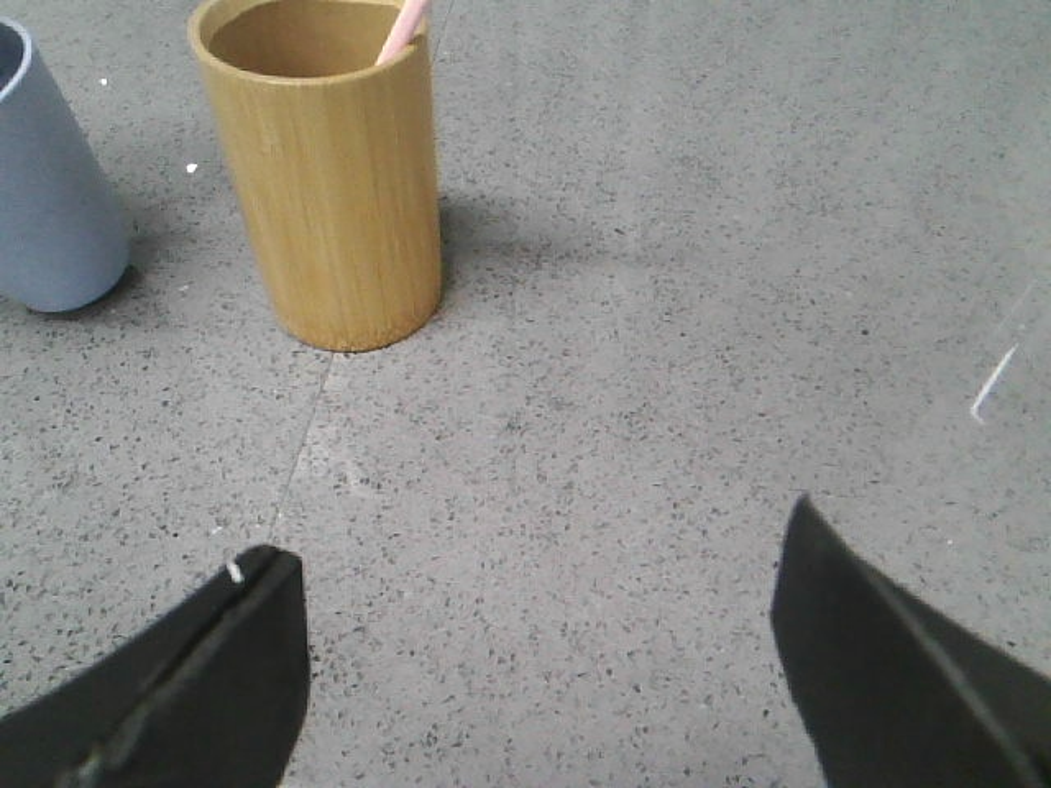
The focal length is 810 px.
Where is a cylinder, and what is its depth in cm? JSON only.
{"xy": [327, 183], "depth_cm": 29.1}
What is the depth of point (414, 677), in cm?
27.1
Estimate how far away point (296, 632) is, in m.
0.11
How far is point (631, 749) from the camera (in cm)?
25.7
